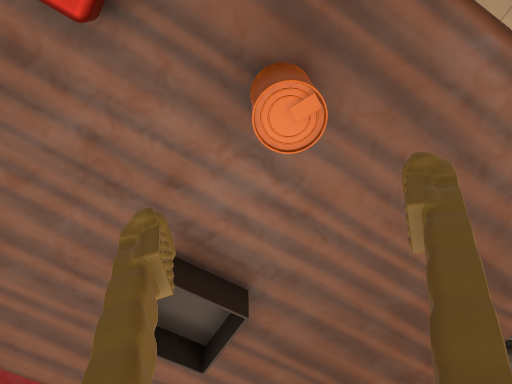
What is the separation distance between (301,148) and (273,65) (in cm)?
9.7

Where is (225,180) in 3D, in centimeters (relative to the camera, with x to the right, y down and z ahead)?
(-3.3, -1.3, 44.9)

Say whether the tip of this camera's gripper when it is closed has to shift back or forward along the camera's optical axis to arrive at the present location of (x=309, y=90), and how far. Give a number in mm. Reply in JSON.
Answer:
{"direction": "forward", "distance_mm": 154}

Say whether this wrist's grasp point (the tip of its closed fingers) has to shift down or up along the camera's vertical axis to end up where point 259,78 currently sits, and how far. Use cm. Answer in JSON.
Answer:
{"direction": "up", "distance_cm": 11.1}

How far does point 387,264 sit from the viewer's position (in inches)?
19.86

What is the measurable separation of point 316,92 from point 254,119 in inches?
2.12

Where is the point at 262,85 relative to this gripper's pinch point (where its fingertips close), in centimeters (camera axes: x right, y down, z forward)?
(-0.6, -9.6, 17.3)

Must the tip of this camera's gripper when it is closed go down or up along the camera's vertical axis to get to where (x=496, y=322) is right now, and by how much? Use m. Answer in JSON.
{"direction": "down", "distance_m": 0.018}

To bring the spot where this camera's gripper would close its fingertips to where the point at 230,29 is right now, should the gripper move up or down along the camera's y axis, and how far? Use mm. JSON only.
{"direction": "up", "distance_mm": 157}

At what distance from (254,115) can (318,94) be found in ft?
0.176

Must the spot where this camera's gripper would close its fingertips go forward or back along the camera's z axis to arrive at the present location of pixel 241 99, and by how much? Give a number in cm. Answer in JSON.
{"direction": "forward", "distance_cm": 23.7}

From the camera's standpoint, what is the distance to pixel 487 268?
0.511 m

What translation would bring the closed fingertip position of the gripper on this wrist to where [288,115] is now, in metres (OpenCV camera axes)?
(0.015, -0.069, 0.162)

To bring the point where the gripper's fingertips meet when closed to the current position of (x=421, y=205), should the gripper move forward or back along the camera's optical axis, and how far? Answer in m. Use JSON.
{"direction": "back", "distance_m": 0.046}

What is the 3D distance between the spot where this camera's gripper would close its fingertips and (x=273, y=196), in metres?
0.286

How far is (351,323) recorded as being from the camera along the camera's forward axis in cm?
54.6

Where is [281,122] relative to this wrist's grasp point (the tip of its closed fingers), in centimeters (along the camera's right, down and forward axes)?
(1.0, -6.4, 16.5)

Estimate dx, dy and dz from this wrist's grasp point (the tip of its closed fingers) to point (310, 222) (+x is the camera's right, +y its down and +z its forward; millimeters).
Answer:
(52, 29, 302)

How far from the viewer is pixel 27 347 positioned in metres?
0.551

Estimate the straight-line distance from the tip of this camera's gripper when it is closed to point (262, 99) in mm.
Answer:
176
